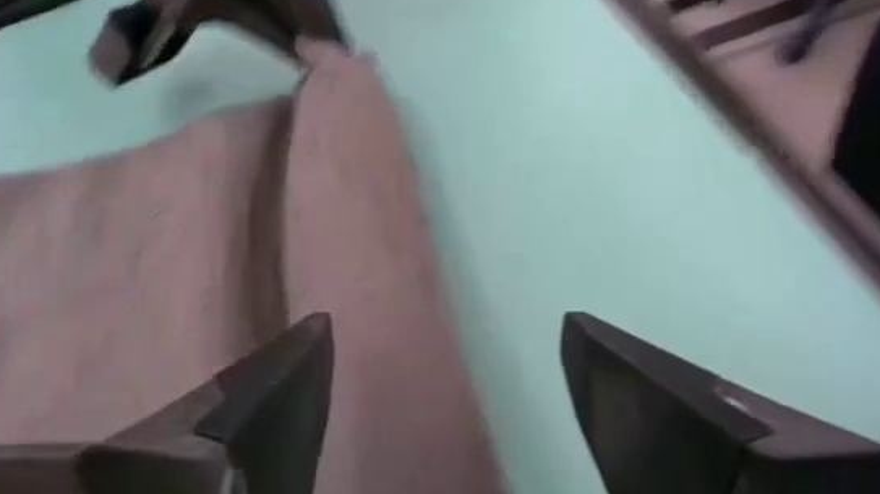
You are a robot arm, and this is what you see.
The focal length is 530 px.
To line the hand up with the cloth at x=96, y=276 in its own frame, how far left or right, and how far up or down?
Left by 14.3 cm; down by 3.5 cm
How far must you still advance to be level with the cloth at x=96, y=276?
~11.4 cm
